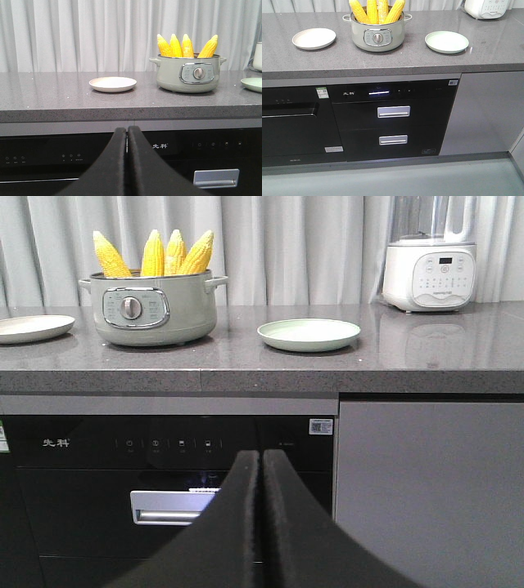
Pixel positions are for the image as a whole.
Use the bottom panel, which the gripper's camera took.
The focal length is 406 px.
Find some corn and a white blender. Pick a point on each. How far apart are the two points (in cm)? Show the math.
Corn: pixel (154, 256), depth ≈ 88.7 cm
White blender: pixel (430, 257), depth ≈ 97.3 cm
Offset in the image plane ≈ 63.4 cm
Depth offset = 97.3 − 88.7 = 8.6 cm
Straight-line distance = √(offset in the image plane² + depth offset²) = √(63.4² + 8.6²) = 64.0 cm
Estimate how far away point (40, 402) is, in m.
0.71
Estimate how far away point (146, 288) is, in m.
0.72
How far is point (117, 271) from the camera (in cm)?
82.4
